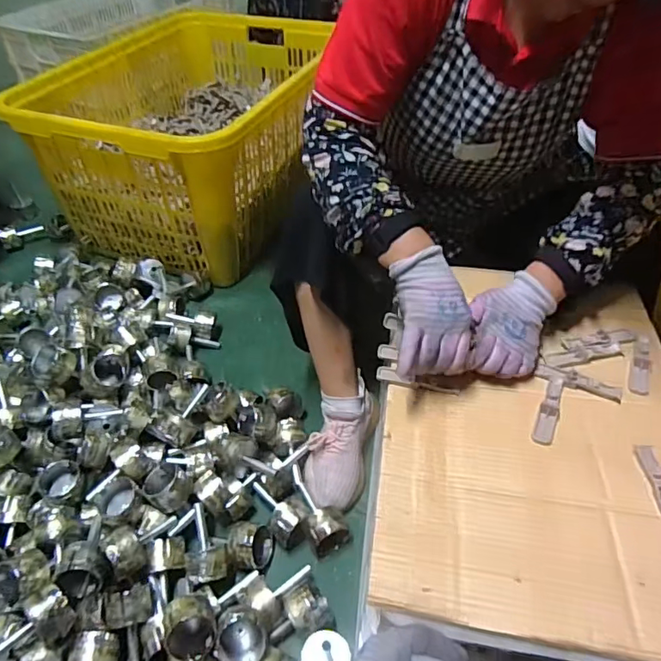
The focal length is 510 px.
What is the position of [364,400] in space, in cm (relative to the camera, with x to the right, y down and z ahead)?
(5.7, 12.1, 89.6)

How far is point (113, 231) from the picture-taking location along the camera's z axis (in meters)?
1.216

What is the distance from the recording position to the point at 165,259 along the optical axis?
1.206m

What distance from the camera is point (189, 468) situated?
0.811m

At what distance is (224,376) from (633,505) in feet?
2.376

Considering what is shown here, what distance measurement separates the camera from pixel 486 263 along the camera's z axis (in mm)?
944

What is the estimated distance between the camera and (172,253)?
1.191 metres

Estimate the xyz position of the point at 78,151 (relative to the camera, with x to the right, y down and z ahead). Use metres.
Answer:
(-0.541, -0.384, 1.057)

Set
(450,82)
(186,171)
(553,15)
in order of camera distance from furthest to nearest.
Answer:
(186,171) > (450,82) > (553,15)

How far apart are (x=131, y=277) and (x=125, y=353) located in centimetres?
24.8

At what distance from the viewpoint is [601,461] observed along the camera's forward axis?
1.889ft

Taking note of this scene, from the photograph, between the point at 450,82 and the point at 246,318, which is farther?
the point at 246,318

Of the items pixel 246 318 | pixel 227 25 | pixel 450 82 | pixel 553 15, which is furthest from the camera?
pixel 227 25

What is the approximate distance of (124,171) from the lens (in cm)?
107.0

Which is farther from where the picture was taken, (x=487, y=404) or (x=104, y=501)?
(x=104, y=501)

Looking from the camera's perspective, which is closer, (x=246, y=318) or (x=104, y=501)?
(x=104, y=501)

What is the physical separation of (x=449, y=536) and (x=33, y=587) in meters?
0.543

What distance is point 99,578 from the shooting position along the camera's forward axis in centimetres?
67.9

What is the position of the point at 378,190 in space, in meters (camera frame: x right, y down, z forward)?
(0.057, -0.168, 0.609)

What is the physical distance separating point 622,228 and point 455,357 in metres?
0.277

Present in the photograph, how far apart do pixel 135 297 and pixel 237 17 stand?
3.256 ft

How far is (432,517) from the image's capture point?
0.528m

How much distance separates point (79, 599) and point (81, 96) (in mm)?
1207
